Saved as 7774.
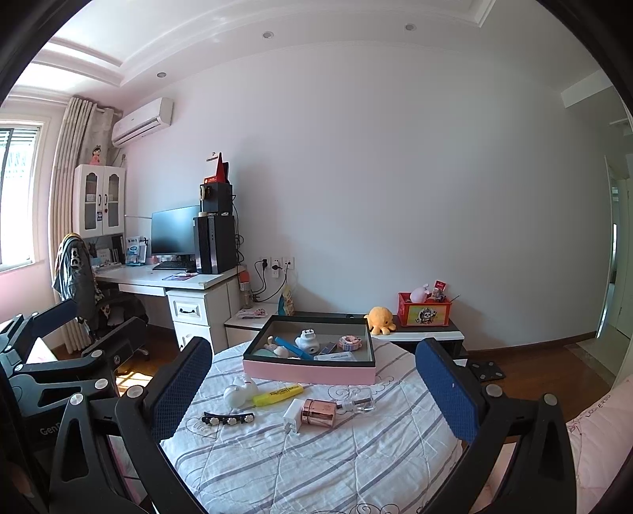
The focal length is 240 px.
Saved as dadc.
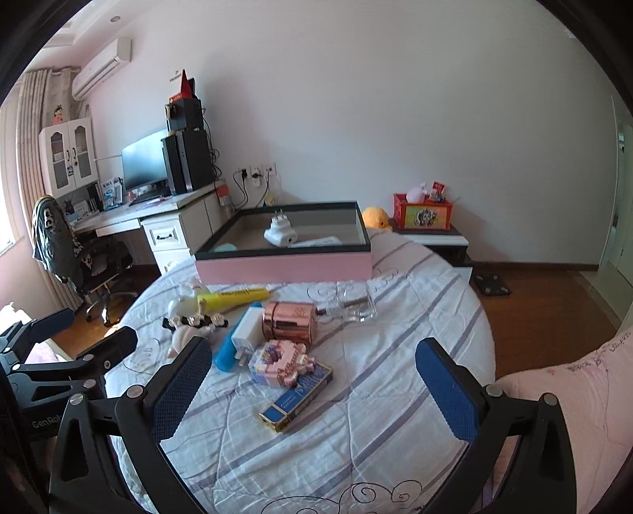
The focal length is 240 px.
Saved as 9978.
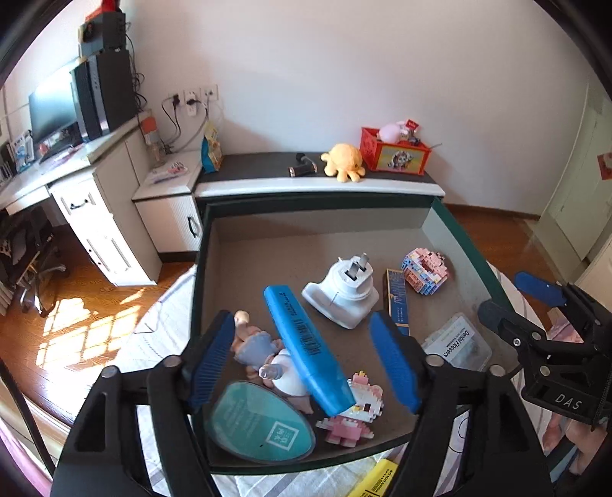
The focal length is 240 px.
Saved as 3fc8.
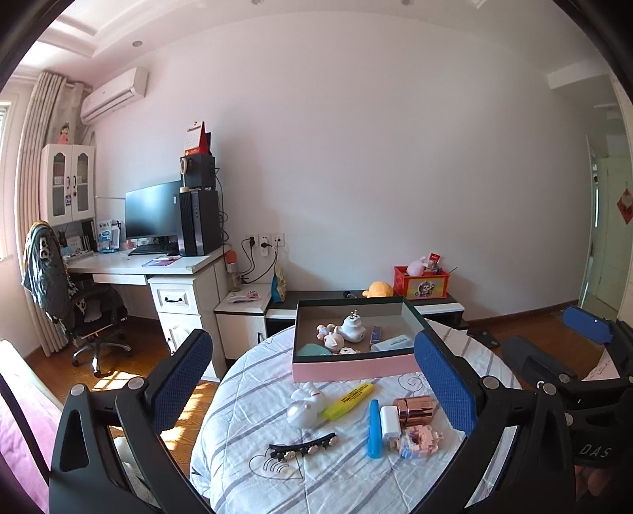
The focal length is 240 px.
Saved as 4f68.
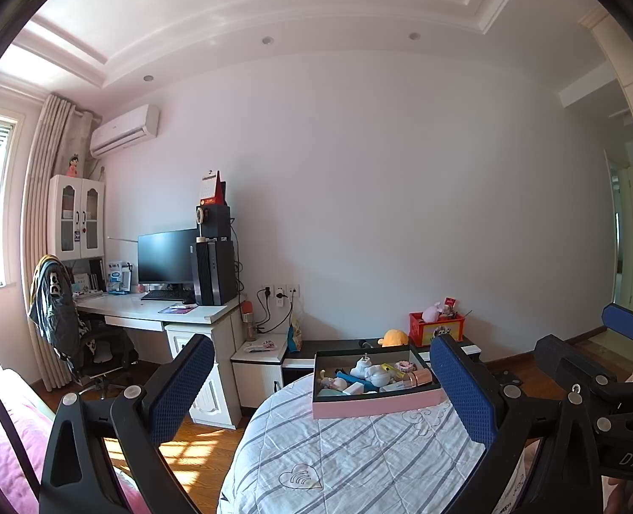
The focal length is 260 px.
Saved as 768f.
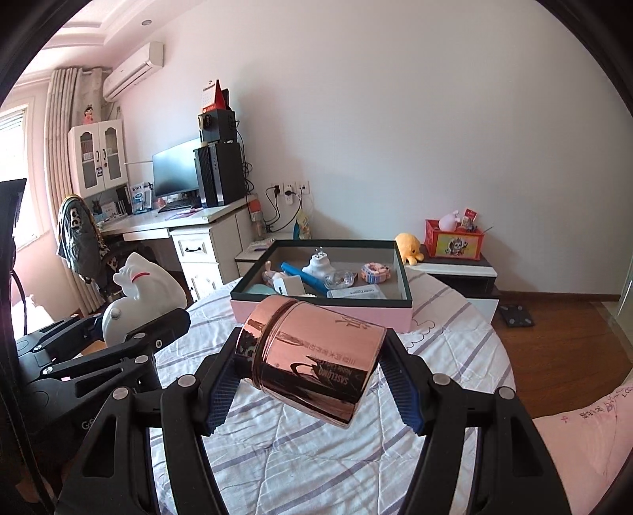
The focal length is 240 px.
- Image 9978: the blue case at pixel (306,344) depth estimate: 0.14 m
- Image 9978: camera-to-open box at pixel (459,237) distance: 0.23 m
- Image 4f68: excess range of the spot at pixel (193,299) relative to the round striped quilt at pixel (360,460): 1.15 m
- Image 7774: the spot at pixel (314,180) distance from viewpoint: 1.58 m
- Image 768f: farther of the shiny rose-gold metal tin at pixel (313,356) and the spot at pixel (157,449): the spot at pixel (157,449)
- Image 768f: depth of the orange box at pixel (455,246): 1.19 m
